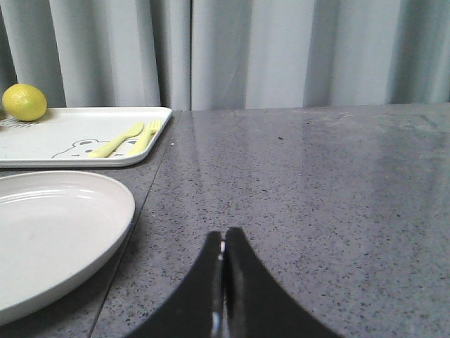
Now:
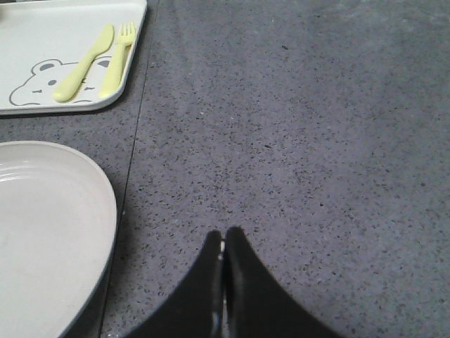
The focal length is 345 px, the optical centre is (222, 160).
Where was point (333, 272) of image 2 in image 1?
[320, 266]
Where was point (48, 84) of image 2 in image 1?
[85, 151]
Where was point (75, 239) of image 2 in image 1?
[93, 238]
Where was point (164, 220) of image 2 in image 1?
[171, 230]
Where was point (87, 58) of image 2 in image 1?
[119, 138]
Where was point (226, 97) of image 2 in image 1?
[231, 162]
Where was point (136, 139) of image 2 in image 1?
[153, 184]
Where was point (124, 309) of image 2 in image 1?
[129, 284]
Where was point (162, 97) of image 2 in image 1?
[178, 162]
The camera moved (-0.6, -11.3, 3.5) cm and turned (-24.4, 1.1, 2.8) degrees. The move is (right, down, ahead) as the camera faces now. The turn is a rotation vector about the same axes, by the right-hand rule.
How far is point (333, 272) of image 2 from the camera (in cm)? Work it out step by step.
In image 1: (320, 266)
Lens distortion: small
Without the rotation = (320, 266) rotated by (24.4, -1.1, -2.8) degrees = (311, 111)
Parallax in y = 111 - 272 = -161 px
Pixels from centre = 111 - 160 = -49 px
Depth = (focal length * move down - pixels from centre * move ahead) / parallax = (345 * (-11.3) - (-49) * 3.5) / (-161) = (-3898.5 - (-171.5)) / (-161) = -3727 / (-161) = 23.1 cm
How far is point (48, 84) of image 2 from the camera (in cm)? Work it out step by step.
In image 1: (85, 151)
Lens distortion: small
Without the rotation = (85, 151) rotated by (24.4, -1.1, -2.8) degrees = (58, 0)
Parallax in y = 0 - 84 = -84 px
Pixels from centre = 0 - 160 = -160 px
Depth = (focal length * move down - pixels from centre * move ahead) / parallax = (345 * (-11.3) - (-160) * 3.5) / (-84) = (-3898.5 - (-560)) / (-84) = -3338.5 / (-84) = 39.7 cm
